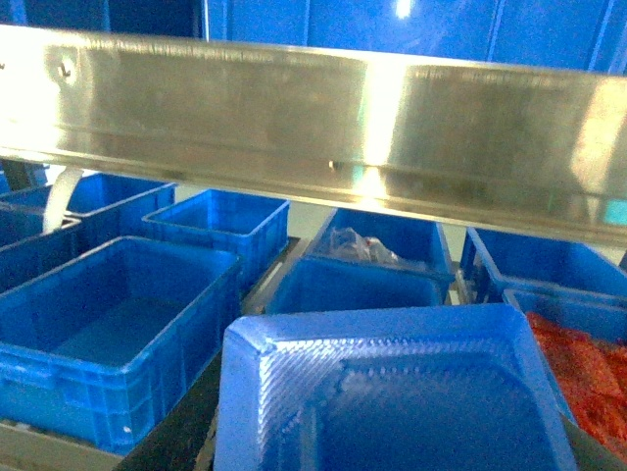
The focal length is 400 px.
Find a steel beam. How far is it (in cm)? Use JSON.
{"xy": [314, 127], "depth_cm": 26.3}
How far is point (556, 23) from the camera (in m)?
0.262
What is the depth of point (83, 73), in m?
0.286
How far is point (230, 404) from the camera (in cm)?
6.6
